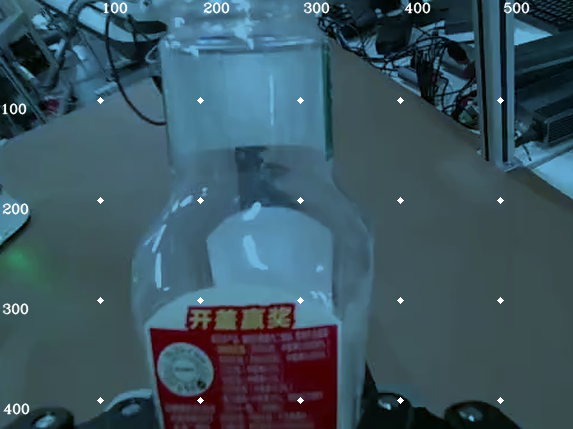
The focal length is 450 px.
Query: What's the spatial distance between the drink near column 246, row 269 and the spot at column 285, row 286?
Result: ~0.009 m
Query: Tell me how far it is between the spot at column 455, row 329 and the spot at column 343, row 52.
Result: ~0.929 m
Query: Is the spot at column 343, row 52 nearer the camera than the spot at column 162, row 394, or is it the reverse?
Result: the spot at column 162, row 394
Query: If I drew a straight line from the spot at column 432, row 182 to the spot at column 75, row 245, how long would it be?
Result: ~0.723 m
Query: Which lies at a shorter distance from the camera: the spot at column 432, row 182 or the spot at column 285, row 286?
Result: the spot at column 285, row 286
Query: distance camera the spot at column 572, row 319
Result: ~0.506 m
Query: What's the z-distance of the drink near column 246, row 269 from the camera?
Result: ~0.096 m
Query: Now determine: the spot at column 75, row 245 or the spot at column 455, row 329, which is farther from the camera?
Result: the spot at column 75, row 245
